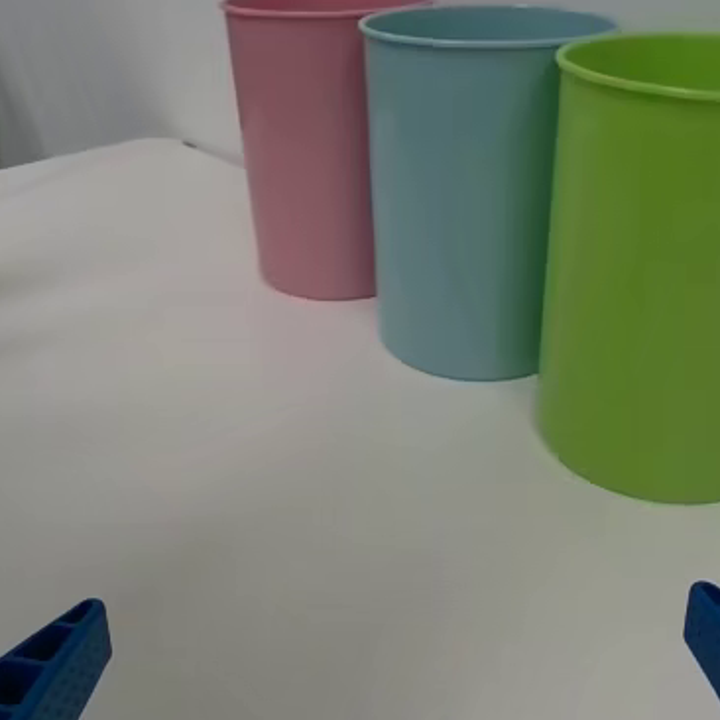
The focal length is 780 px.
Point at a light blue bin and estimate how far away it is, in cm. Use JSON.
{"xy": [471, 195], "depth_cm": 47.4}
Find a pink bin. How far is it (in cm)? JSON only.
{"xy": [313, 144], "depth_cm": 57.3}
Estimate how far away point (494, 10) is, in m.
0.545
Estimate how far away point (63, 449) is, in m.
0.486
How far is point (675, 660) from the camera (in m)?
0.347
